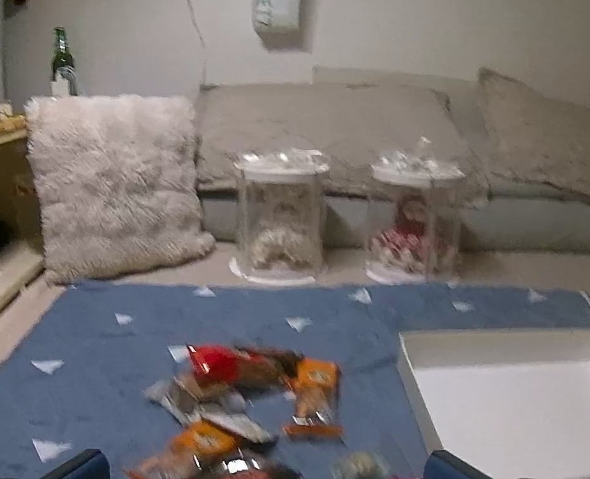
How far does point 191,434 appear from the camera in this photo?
421mm

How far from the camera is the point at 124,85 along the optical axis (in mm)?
1319

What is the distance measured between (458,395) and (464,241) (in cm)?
62.9

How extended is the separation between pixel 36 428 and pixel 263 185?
0.608 m

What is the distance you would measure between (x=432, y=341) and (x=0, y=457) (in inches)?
20.44

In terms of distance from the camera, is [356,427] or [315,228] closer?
[356,427]

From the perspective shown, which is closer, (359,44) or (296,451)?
(296,451)

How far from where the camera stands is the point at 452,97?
1.365 metres

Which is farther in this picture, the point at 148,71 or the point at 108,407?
the point at 148,71

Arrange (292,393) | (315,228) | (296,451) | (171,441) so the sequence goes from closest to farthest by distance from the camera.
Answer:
(171,441)
(296,451)
(292,393)
(315,228)

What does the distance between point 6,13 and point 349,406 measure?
1.500 metres

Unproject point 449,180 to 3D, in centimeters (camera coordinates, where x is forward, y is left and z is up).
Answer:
(84.0, -28.1, 11.6)

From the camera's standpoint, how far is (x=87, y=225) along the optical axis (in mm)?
805

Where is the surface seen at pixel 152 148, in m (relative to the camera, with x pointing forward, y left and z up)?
(0.890, 0.271, 0.186)

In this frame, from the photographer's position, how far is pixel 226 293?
789 mm

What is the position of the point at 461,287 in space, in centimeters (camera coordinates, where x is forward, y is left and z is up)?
(80.9, -29.5, -7.6)

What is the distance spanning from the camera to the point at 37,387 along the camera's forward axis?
1.594 feet

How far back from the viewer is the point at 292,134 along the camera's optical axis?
1086 millimetres

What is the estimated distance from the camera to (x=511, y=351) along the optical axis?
1.925 feet

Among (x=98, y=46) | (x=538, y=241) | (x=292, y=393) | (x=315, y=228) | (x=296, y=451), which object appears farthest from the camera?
(x=98, y=46)

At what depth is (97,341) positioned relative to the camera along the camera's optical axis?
60.4cm

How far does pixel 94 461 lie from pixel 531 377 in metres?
0.593

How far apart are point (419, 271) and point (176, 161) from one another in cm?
52.4
